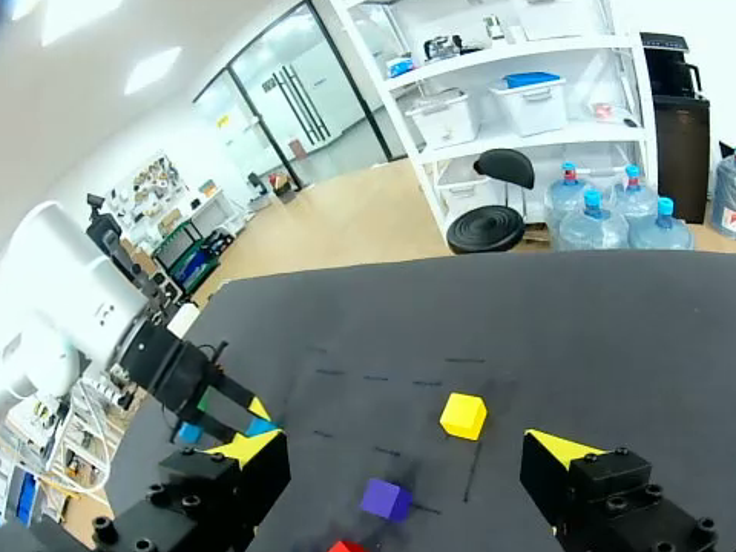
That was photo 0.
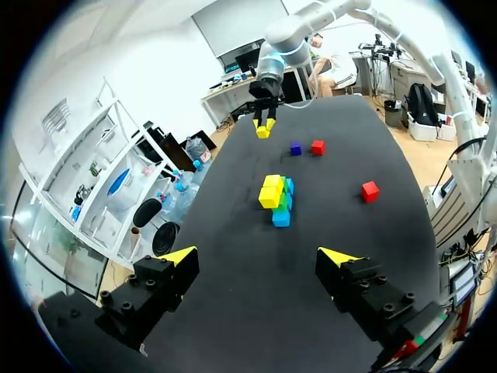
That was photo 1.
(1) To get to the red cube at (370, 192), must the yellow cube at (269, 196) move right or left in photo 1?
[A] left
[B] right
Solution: [B]
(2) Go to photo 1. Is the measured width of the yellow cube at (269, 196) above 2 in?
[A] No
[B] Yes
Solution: [A]
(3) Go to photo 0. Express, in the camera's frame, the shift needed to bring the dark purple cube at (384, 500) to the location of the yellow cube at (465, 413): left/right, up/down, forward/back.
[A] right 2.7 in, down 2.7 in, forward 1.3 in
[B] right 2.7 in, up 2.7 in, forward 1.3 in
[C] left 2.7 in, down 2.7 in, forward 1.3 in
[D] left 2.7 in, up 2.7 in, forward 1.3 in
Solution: [B]
